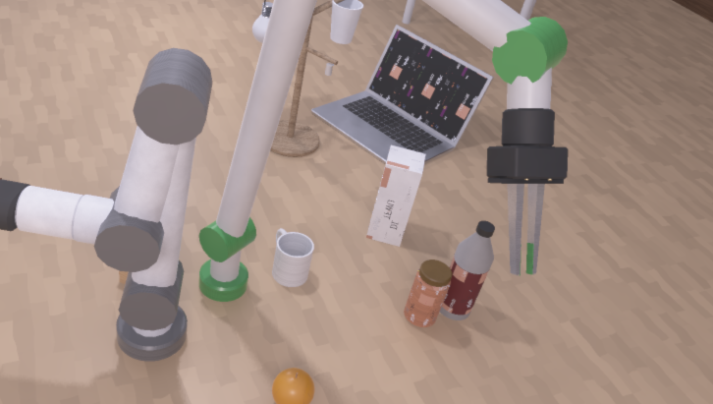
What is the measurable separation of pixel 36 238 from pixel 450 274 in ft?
2.457

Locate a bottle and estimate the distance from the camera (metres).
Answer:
(468, 272), 1.160 metres

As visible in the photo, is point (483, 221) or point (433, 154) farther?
point (433, 154)

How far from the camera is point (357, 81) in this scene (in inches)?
75.42

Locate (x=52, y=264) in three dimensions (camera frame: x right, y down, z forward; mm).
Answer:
(-535, 111, 1142)

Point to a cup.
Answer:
[345, 20]

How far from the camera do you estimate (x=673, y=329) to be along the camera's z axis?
1.331 meters

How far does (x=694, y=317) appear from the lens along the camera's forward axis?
4.505ft

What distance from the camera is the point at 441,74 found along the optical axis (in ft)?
5.637

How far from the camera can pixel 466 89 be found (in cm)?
168.1

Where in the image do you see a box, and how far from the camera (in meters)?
[396,195], 1.292 meters

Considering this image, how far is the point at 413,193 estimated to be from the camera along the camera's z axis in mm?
1282

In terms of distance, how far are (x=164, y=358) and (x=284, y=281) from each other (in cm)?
26.5

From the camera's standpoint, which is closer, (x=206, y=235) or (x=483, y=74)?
(x=206, y=235)

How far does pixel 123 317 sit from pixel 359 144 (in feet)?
2.670

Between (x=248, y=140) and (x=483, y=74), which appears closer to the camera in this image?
(x=248, y=140)

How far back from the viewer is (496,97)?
2003 millimetres

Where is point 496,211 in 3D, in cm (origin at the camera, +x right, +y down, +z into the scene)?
(32.3, 2.3, 153.3)

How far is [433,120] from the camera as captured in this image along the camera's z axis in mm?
1736

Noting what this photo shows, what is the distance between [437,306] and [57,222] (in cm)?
63.9
